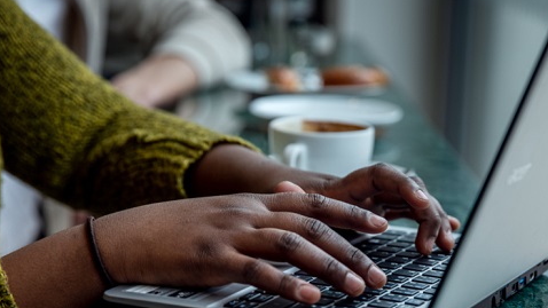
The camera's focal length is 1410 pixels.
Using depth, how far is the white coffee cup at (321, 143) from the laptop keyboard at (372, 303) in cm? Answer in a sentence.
It's about 42.4 cm.
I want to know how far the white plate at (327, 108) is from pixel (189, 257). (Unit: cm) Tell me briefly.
Looks like 75.0 cm.
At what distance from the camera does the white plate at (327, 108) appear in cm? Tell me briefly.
About 162.4 cm.
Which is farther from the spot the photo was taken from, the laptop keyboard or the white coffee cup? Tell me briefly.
Farther: the white coffee cup
